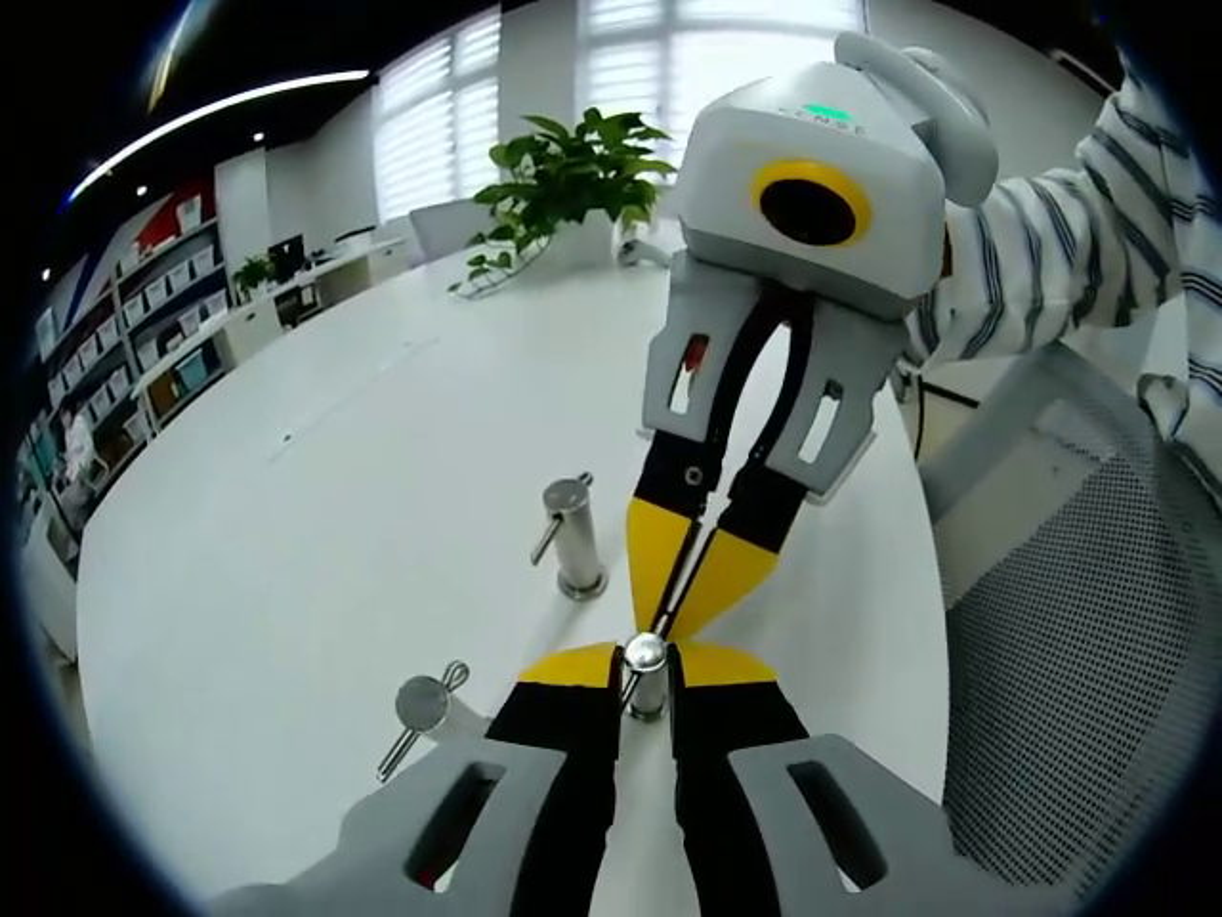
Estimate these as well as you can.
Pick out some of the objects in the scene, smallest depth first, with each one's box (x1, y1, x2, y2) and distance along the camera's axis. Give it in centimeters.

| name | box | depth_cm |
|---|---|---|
| green potted plant | [451, 107, 676, 294] | 62.7 |
| gray mesh chair | [409, 199, 495, 264] | 106.5 |

